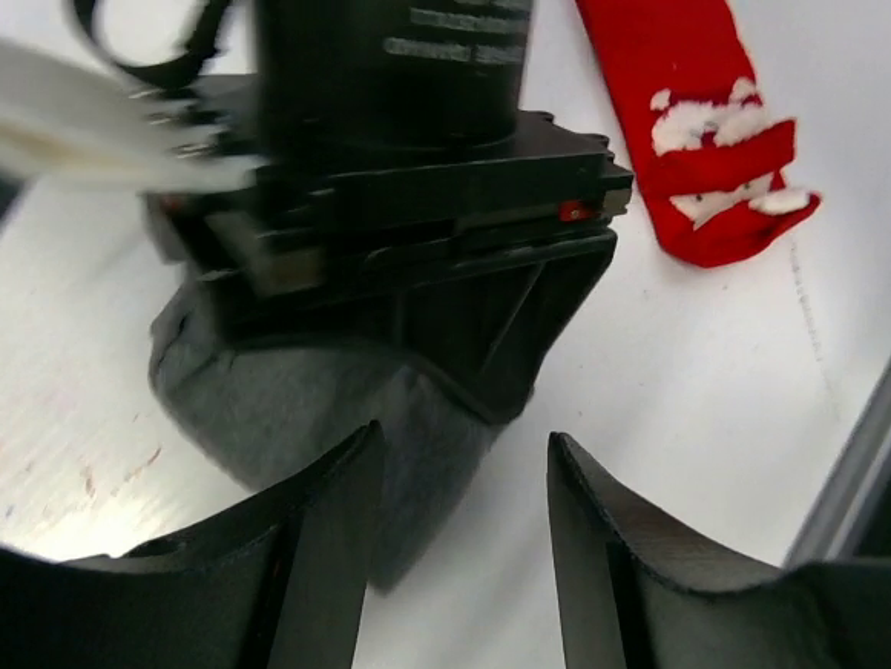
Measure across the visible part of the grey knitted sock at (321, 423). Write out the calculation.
Physical size: about 11.5 cm
Endpoints: (164, 311), (447, 514)
Apparent size = sqrt((447 - 164)^2 + (514 - 311)^2) = 348 px
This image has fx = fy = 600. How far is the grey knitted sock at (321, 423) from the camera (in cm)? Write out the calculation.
Depth = focal length * physical size / apparent size = 600 * 11.5 / 348 = 19.8 cm
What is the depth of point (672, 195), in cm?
26.6
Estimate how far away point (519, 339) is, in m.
0.17
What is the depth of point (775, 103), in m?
0.30
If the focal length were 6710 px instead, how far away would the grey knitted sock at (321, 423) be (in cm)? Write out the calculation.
Depth = focal length * physical size / apparent size = 6710 * 11.5 / 348 = 221.7 cm
